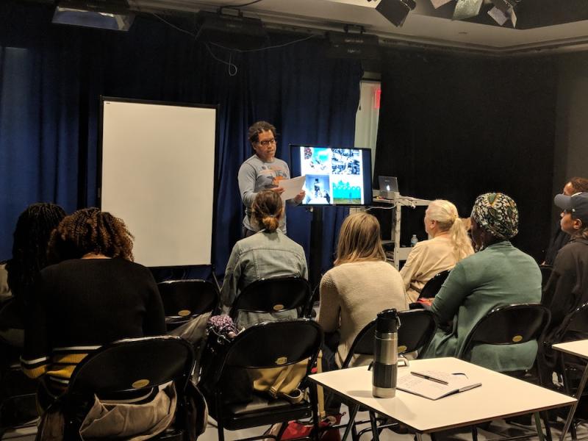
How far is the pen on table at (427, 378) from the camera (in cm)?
212.7
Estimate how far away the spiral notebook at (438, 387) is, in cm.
207.0
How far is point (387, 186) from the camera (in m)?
6.816
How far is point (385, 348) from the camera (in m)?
1.969
